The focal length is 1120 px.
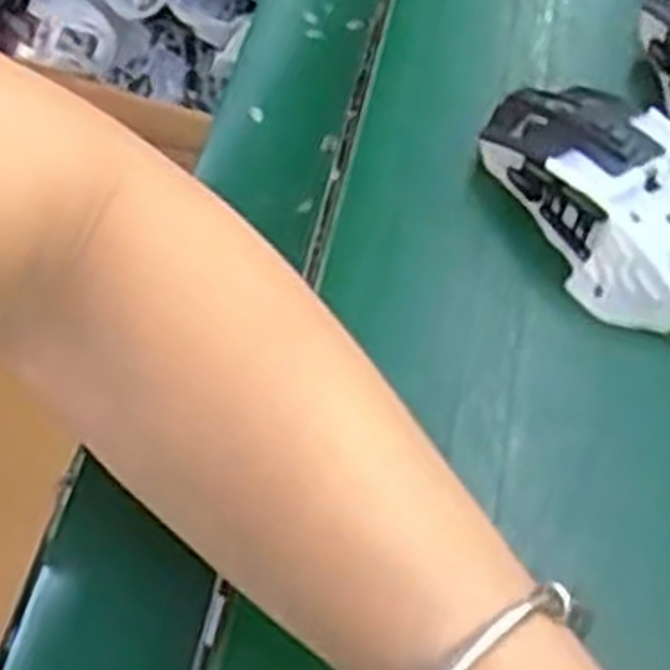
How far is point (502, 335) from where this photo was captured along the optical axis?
393mm

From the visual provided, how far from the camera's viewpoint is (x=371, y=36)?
469mm

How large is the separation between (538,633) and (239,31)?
0.75 metres

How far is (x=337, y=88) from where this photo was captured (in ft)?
1.45

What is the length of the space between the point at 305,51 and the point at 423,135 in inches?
2.49

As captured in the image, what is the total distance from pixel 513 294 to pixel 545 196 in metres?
0.04

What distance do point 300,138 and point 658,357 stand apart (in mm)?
151

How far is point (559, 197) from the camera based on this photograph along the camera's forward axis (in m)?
0.40

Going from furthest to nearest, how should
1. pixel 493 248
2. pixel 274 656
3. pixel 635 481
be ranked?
pixel 493 248 → pixel 635 481 → pixel 274 656

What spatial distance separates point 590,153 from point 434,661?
20.6 cm

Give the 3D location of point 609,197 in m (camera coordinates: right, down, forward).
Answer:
(0.093, -0.047, 0.382)

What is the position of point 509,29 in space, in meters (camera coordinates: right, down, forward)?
(0.075, -0.130, 0.471)

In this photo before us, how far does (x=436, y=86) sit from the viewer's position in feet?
1.50

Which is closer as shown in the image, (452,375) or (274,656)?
(274,656)

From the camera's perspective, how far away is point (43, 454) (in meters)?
0.79

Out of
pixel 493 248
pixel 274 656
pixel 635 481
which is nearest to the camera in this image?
pixel 274 656

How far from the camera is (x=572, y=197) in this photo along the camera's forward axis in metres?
0.39

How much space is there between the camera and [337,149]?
42.9 cm

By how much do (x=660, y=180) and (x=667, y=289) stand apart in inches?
1.57

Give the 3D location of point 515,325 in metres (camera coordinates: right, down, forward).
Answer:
(0.062, -0.004, 0.396)

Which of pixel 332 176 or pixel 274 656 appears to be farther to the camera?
pixel 332 176

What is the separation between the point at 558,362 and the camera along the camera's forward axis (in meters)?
0.39
